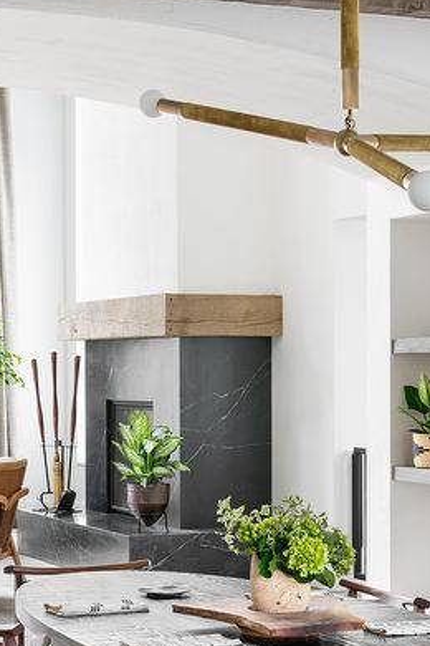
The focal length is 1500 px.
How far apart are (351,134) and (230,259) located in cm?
611

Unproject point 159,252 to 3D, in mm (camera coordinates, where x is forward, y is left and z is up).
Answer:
(9620, 354, 449)

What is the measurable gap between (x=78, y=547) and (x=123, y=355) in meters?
1.33

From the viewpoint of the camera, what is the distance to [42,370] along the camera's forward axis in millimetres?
12655

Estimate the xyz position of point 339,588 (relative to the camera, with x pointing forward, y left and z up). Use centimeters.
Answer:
(642, -54, -114)

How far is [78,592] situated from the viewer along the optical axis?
13.7 feet

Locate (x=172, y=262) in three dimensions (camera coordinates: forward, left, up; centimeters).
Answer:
(940, 26, 38)

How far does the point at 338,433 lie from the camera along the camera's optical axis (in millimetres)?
8943

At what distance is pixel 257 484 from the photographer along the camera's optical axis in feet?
31.0

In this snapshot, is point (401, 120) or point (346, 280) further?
point (346, 280)

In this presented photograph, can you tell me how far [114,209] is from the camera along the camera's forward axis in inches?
412

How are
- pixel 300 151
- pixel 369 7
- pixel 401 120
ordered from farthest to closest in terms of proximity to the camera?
pixel 300 151 → pixel 401 120 → pixel 369 7

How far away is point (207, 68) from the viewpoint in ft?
20.4

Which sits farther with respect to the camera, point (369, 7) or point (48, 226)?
point (48, 226)

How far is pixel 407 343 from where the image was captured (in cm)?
735

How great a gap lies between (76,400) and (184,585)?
7296 mm

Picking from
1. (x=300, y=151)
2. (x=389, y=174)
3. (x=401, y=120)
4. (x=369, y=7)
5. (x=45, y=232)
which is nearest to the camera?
(x=389, y=174)

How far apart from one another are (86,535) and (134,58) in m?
4.12

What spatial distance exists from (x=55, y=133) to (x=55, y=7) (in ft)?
24.9

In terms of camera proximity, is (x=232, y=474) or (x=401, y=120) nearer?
(x=401, y=120)

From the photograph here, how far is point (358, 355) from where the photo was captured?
8.99 meters

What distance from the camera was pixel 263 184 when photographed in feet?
31.5

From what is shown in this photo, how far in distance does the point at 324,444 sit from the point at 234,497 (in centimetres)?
76
